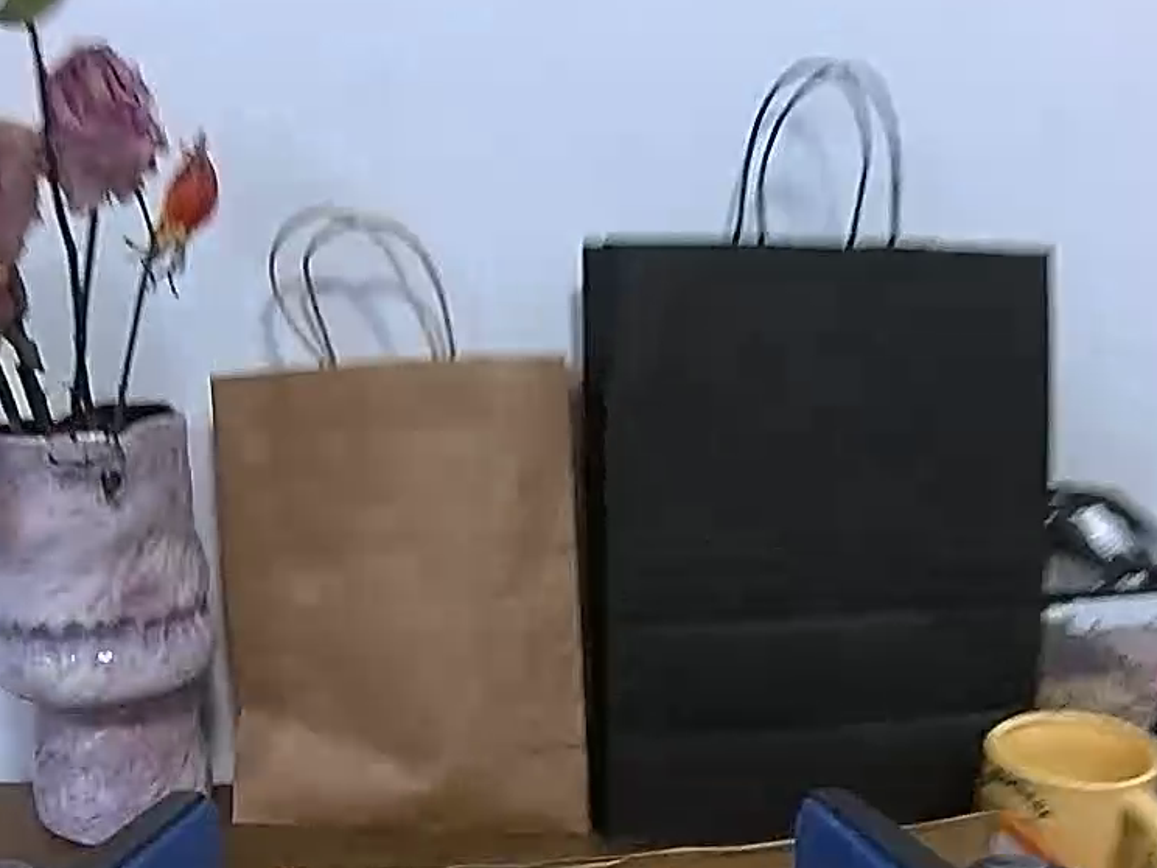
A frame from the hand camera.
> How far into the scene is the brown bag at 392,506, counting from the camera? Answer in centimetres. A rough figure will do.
Roughly 63 centimetres.
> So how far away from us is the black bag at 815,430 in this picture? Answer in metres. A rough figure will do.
Roughly 0.59 metres.
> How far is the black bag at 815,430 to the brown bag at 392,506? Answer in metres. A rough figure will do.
Roughly 0.23 metres.
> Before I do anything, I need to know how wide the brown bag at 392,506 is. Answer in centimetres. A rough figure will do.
Roughly 20 centimetres.
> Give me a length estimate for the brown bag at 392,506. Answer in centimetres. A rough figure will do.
Roughly 35 centimetres.
